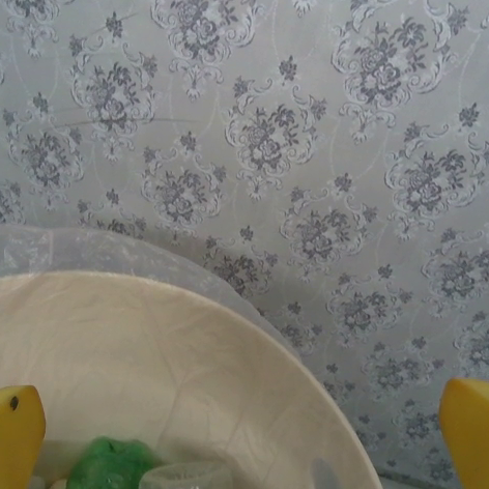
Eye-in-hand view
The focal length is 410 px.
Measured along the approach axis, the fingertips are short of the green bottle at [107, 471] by 12.9 cm.
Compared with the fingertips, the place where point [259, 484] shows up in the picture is lower.
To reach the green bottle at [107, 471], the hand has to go left.
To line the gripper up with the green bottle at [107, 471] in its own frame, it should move 9.7 cm left and 20.4 cm down.
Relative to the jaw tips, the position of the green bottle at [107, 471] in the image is lower.
